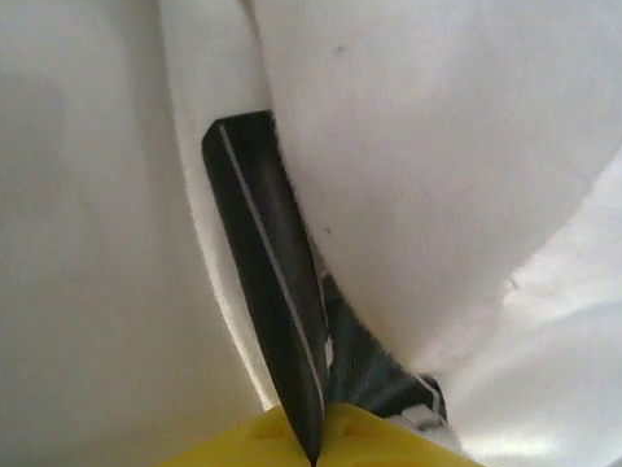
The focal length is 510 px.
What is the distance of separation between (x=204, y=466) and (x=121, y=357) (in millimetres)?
21

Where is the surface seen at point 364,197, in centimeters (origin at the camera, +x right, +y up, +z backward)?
(1.0, 0.6, -9.1)

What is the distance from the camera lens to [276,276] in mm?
75

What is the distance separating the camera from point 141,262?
78 millimetres

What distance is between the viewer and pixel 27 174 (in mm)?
67

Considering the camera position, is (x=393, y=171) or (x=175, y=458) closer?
(x=175, y=458)

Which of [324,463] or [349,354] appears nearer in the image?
[324,463]

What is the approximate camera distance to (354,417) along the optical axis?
84 mm

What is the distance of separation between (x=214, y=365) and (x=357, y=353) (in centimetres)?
2.6

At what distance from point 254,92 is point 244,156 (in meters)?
0.013

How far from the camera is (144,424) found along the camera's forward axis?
81 mm

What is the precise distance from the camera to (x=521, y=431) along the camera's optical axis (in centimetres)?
13.0

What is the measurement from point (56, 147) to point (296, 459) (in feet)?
0.178

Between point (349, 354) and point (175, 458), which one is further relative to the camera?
point (349, 354)

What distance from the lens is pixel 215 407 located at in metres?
0.089

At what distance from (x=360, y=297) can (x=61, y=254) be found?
0.165 ft

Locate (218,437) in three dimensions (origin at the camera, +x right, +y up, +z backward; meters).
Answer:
(-0.014, -0.031, -0.077)

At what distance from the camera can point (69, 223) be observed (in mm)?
71

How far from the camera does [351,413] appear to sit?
8.6 cm

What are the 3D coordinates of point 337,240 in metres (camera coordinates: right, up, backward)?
(0.005, -0.001, -0.090)

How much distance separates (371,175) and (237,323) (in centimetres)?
3.5
